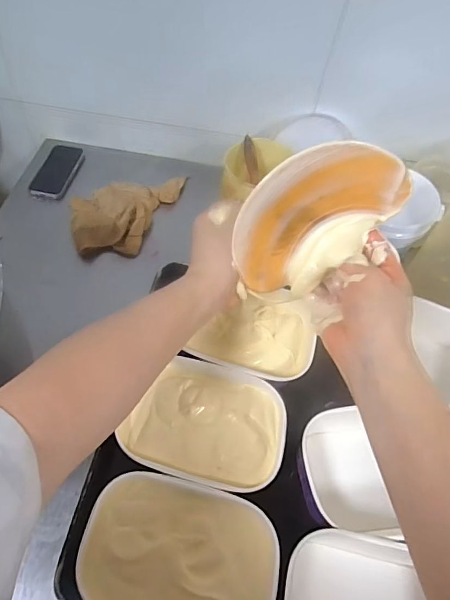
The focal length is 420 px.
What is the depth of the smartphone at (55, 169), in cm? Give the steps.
Edge pixels: (72, 146), (41, 198)
True size across the line of sight ≈ 13.0 cm
Size in pixels = √((72 − 41)² + (198 − 146)²) = 61 px
Depth = focal length × true size ÷ size in pixels = 420 × 13.0 ÷ 61 = 89.5 cm
